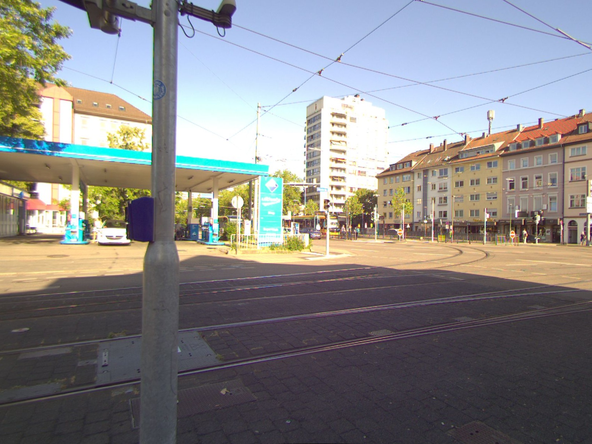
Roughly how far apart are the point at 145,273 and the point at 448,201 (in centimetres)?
6993

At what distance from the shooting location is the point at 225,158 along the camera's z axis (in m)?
23.2

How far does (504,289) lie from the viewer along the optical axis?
25.7 feet

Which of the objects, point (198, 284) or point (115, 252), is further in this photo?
point (115, 252)

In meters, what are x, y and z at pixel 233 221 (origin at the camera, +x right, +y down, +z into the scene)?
(-6.02, -0.03, 35.69)

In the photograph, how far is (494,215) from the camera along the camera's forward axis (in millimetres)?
62040

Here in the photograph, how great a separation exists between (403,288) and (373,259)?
6974 mm

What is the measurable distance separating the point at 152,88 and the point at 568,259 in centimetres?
1847

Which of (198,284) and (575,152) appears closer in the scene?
(198,284)

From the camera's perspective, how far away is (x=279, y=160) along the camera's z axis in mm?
33167

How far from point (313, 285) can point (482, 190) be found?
65828 millimetres

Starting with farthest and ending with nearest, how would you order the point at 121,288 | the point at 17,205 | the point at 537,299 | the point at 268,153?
the point at 17,205 → the point at 268,153 → the point at 121,288 → the point at 537,299

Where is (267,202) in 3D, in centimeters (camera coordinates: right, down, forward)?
(-154, -98, 1997)

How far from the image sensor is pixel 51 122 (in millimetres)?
50425

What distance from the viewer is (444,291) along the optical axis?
24.7ft

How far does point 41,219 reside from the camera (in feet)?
157

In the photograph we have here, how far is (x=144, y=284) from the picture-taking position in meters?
8.24

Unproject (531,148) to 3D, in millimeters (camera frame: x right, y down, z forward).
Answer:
(38041, -11369, 56546)

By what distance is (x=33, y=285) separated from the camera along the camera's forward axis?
8.42 meters

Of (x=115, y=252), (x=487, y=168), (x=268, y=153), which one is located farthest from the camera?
(x=487, y=168)

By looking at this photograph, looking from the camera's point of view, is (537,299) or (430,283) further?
(430,283)

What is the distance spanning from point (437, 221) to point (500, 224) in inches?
542

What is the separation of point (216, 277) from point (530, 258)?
13.9 metres
